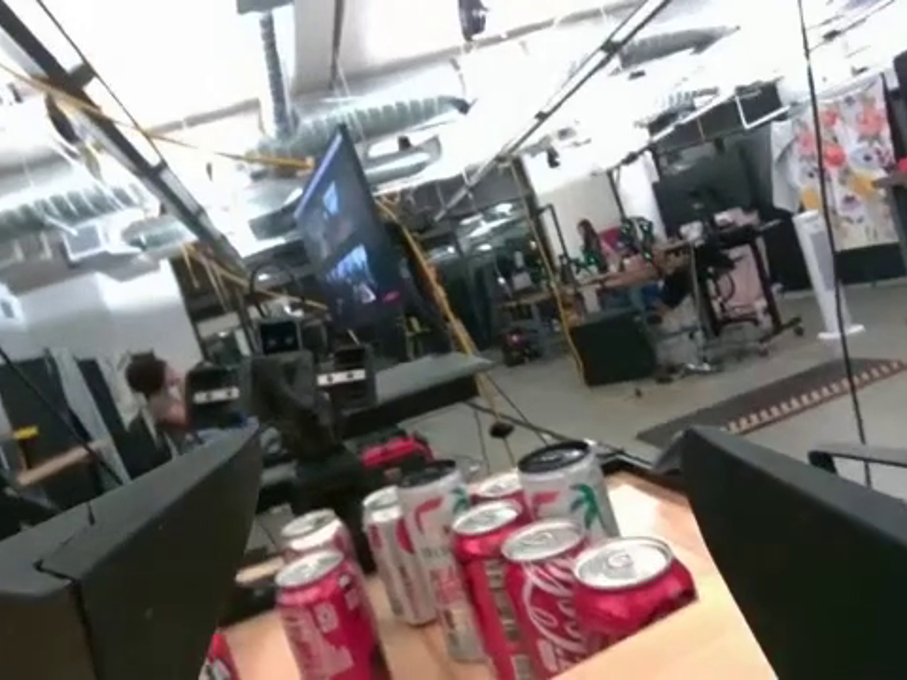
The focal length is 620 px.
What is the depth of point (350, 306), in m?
1.431
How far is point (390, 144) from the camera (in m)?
5.121
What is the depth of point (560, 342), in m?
5.438
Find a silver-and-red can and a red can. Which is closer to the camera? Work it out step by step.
Silver-and-red can: pixel (633, 577), depth: about 31.9 cm
Red can: pixel (314, 531), depth: about 57.0 cm
Comparison: 31.9 < 57.0
Answer: silver-and-red can
